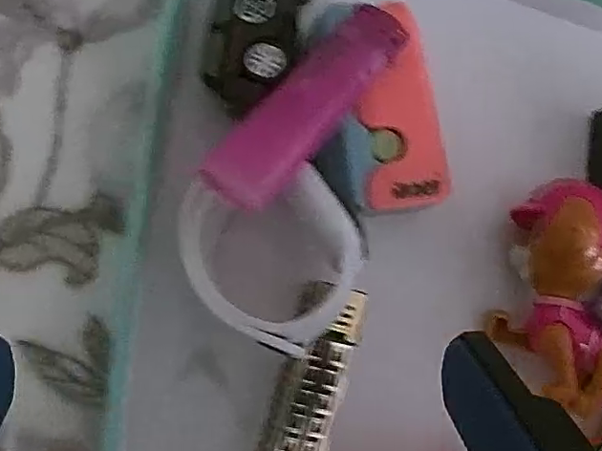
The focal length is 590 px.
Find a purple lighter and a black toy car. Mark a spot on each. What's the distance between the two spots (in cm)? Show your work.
Purple lighter: pixel (255, 161), depth ≈ 14.8 cm
Black toy car: pixel (255, 10), depth ≈ 16.9 cm
Gap across the image ≈ 4.5 cm
Depth gap = 16.9 − 14.8 = 2.1 cm
Total distance = √(gap across the image² + depth gap²) = √(4.5² + 2.1²) = 5.0 cm
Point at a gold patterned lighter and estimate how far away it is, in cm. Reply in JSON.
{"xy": [292, 446], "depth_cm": 15.7}
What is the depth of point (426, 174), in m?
0.175
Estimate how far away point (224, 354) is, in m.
0.179
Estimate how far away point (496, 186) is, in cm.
20.1
